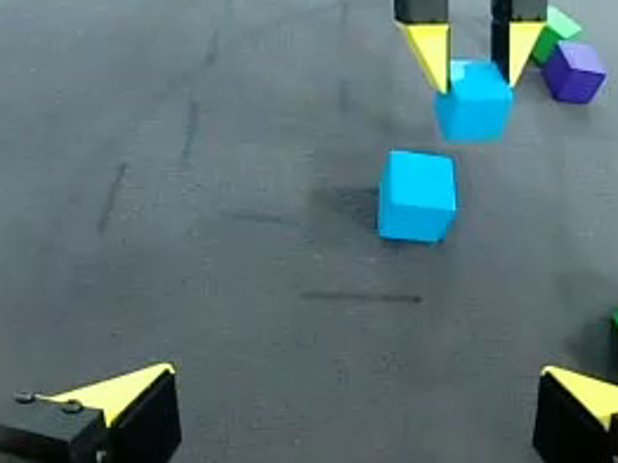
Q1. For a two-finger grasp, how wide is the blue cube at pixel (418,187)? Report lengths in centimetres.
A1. 3.5 centimetres

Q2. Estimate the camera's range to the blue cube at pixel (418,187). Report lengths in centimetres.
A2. 22.2 centimetres

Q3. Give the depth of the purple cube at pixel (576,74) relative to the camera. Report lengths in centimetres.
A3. 29.8 centimetres

